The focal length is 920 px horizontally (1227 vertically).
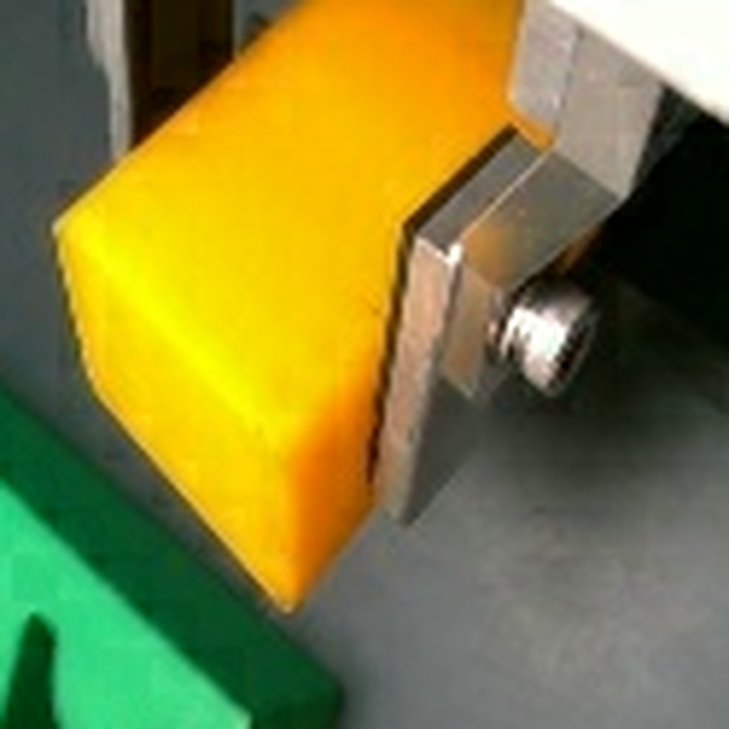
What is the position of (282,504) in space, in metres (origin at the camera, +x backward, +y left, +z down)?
(-0.126, 0.011, 0.015)

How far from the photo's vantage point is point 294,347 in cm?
12.8

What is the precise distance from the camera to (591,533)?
9.09 inches

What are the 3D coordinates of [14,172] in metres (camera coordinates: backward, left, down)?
(-0.330, 0.128, -0.054)

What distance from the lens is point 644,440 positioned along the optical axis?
22.8 centimetres

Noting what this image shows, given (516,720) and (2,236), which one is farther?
(2,236)

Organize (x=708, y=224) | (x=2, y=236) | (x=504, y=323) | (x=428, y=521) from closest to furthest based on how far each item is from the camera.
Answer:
(x=504, y=323) < (x=708, y=224) < (x=428, y=521) < (x=2, y=236)

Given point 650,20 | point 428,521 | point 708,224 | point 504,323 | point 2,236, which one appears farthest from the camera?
point 2,236

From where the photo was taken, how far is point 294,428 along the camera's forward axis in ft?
0.401

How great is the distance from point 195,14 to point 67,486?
15.7 cm

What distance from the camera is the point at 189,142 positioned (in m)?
0.147

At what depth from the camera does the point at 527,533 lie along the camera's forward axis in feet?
0.780

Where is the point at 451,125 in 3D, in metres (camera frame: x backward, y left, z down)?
(-0.157, -0.014, -0.029)

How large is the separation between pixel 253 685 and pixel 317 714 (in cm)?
2.4

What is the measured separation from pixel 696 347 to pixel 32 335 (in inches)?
9.24

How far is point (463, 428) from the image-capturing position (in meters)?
0.135

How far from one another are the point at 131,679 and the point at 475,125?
0.138 m

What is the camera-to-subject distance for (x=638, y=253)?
227mm

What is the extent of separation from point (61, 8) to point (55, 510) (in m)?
0.144

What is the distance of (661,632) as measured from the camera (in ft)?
0.728

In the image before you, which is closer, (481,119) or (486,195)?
(486,195)

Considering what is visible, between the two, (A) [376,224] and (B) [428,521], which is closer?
(A) [376,224]

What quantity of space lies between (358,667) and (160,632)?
5.9cm
